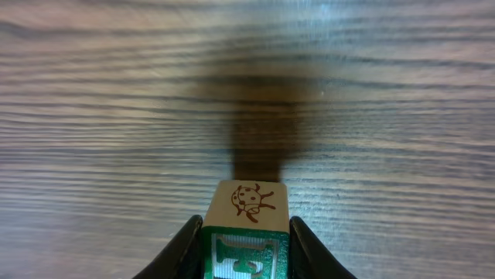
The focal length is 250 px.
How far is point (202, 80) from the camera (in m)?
0.116
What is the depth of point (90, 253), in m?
0.156
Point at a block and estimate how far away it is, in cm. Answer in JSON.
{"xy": [244, 231], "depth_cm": 8.3}
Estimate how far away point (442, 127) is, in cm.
10.7
